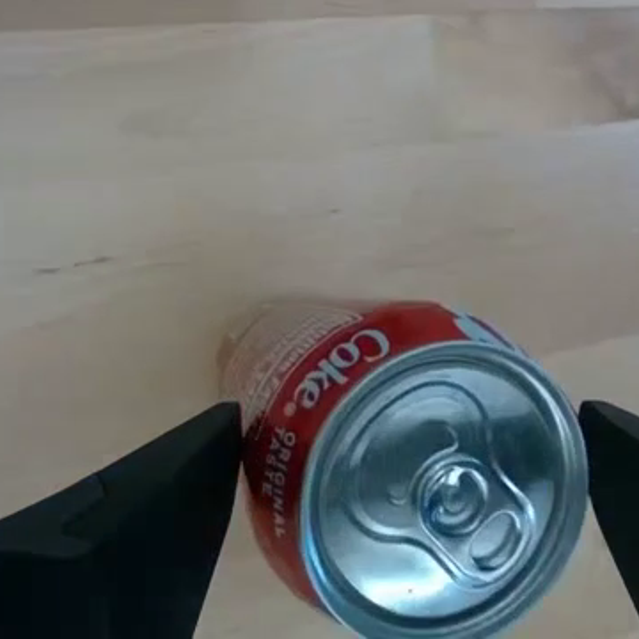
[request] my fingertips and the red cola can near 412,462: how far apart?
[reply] About 0.017 m.
